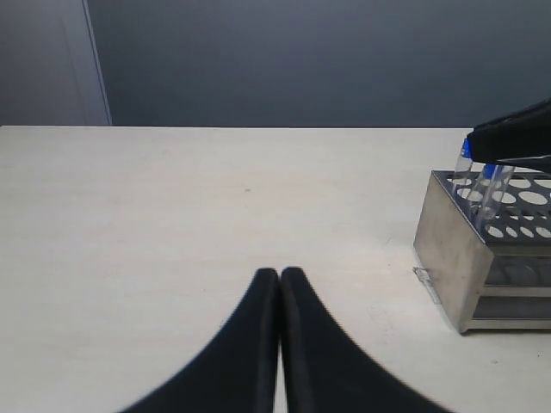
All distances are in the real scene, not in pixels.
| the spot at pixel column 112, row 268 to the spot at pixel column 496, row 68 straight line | 36.0 inches |
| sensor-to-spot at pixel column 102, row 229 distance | 18.3 inches |
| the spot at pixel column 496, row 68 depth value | 37.6 inches |
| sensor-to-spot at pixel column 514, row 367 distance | 12.6 inches |
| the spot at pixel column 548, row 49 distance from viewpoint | 36.8 inches |
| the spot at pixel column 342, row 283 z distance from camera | 15.6 inches |
